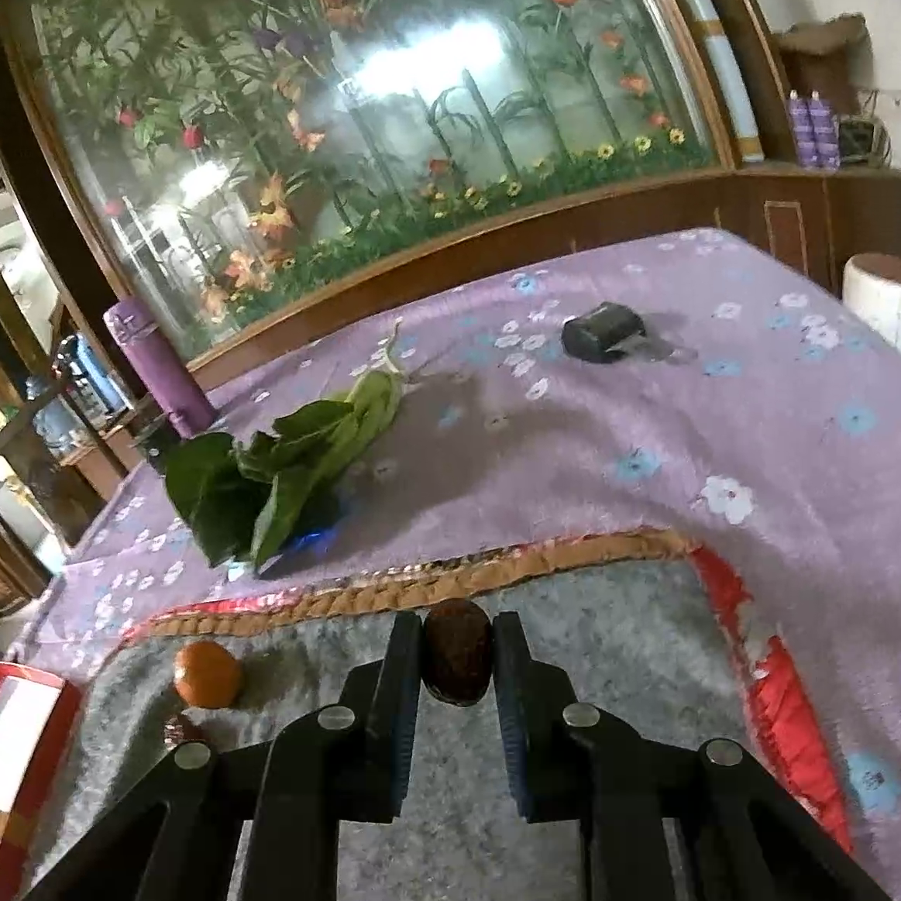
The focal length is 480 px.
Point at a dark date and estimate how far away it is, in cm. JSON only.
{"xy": [456, 652], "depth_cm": 11.0}
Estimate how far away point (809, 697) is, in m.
0.113
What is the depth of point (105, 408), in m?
1.496
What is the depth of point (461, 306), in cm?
51.2
